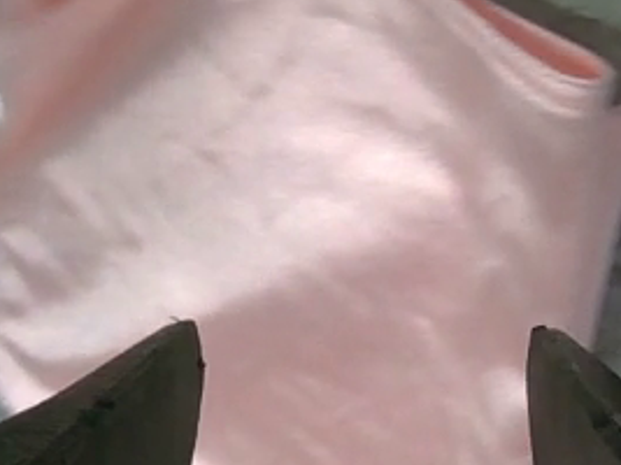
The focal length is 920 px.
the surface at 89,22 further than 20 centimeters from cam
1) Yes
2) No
1

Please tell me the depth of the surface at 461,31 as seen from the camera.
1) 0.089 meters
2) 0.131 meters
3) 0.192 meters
3

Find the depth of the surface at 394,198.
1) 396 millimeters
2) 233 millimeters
2

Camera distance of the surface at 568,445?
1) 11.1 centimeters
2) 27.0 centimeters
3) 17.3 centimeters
1

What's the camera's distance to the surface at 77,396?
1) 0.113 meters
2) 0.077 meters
1

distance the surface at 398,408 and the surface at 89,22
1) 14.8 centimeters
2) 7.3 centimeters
1

